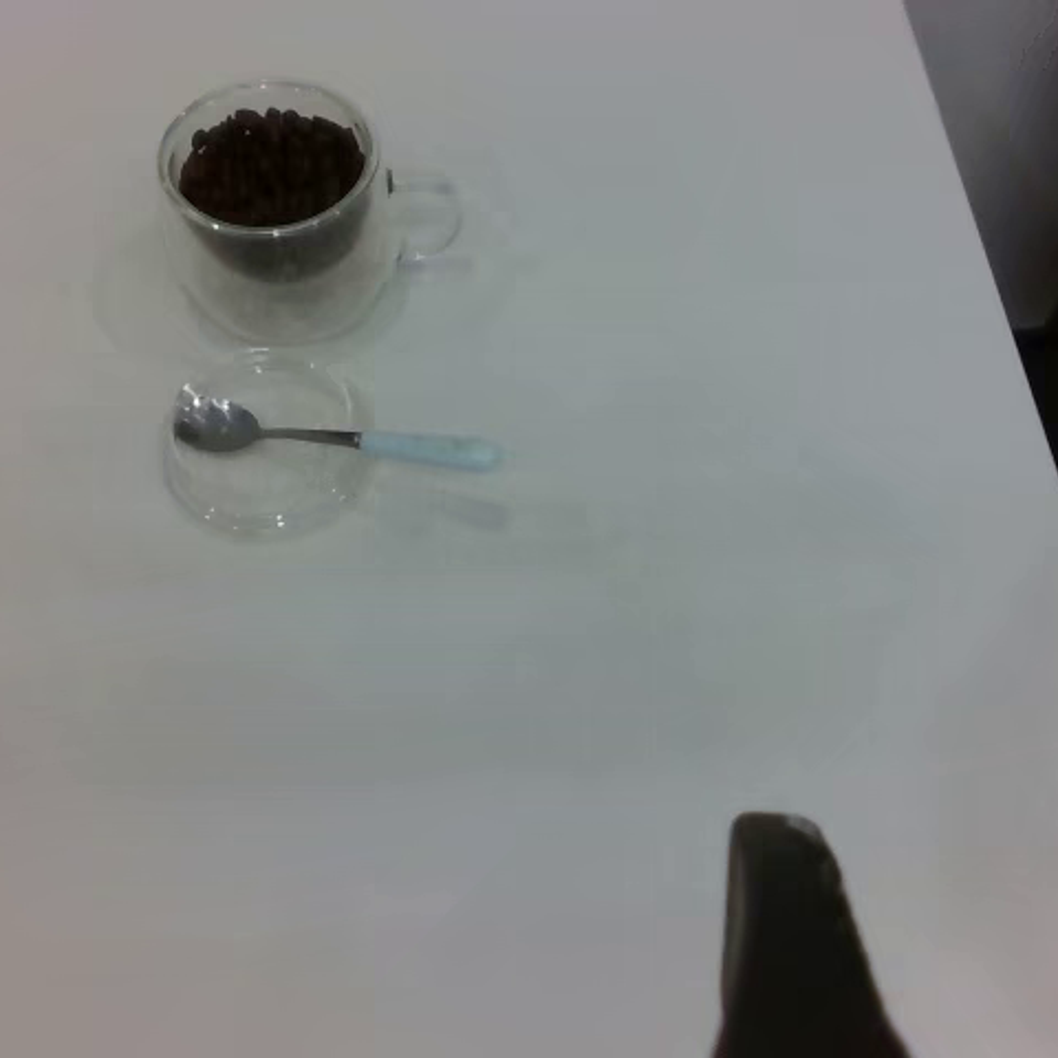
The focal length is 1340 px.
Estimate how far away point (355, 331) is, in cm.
58.9
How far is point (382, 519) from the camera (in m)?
0.541
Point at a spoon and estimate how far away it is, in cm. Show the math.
Position in the image: (210, 424)
Edges: (174, 422), (499, 451)
Size in the image = √((499 − 174)² + (451 − 422)²) = 326 px
True size ≈ 13.6 cm
Distance = focal length × true size ÷ size in the image = 1340 × 13.6 ÷ 326 = 55.9 cm
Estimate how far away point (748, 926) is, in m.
0.104
